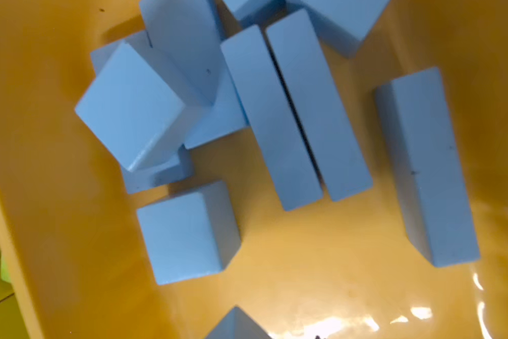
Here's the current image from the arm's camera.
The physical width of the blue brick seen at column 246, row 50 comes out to 15 mm.
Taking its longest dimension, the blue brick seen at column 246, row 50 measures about 60 mm.
